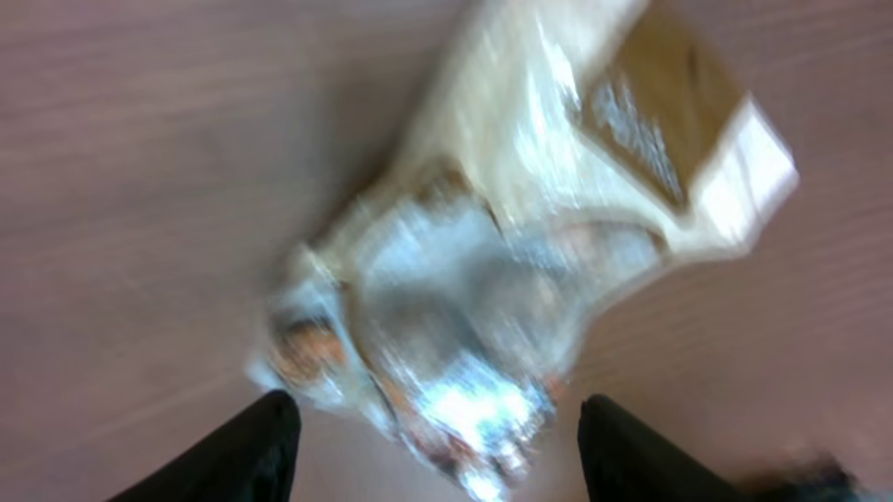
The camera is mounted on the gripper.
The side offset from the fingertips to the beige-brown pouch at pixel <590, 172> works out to 58 mm right.
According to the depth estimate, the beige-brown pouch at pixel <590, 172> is 177 mm from the camera.
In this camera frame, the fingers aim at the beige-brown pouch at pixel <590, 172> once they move up.
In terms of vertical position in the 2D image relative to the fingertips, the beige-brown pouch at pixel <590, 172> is further up.
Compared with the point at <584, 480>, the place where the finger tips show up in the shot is higher.
